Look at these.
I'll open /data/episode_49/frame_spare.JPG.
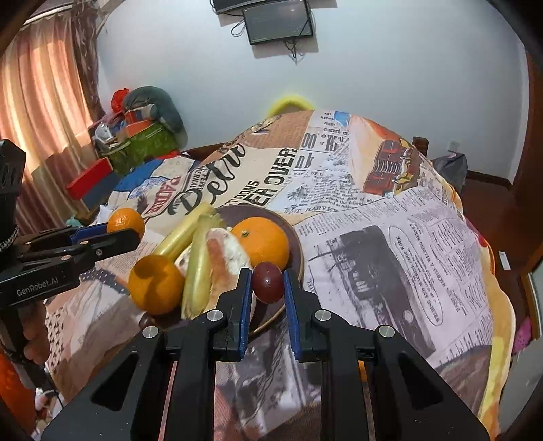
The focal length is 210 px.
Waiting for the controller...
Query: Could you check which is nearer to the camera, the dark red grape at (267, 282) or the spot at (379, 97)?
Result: dark red grape at (267, 282)
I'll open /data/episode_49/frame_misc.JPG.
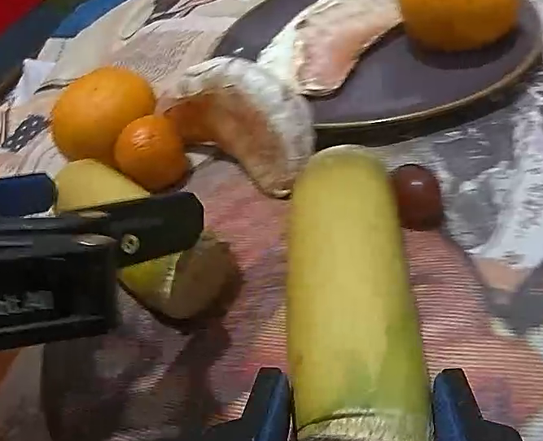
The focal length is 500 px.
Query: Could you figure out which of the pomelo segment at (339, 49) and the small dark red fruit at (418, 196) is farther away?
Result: pomelo segment
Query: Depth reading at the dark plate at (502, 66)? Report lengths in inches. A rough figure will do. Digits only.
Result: 9
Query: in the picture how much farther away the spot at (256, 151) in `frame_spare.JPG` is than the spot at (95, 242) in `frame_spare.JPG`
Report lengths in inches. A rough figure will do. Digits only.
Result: 15
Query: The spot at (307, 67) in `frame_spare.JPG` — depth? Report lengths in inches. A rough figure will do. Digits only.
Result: 41
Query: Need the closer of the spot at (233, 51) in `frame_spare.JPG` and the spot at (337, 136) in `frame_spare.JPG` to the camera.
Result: spot at (337, 136) in `frame_spare.JPG`
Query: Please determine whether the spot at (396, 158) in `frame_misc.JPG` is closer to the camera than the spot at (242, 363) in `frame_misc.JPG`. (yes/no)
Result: No
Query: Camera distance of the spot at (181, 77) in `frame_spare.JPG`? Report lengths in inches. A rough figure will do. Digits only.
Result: 48
